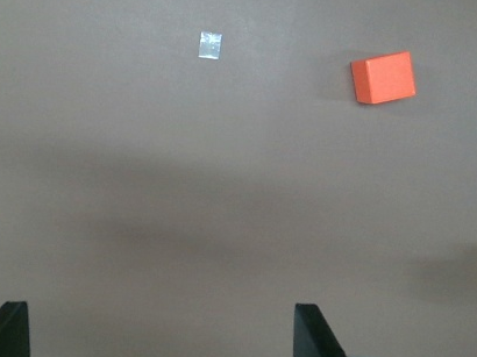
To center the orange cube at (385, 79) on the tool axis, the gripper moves 0.222 m right and 0.103 m up.
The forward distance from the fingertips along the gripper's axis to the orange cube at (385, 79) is 0.337 m.
